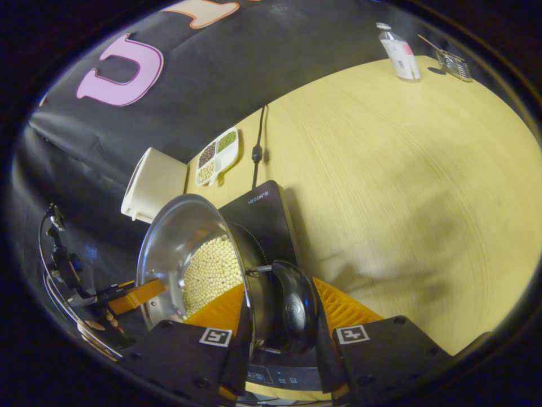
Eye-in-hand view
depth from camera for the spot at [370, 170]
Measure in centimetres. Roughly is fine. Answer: Around 22 centimetres.
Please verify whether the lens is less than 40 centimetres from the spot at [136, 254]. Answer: No
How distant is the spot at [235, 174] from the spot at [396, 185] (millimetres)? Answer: approx 321 millimetres
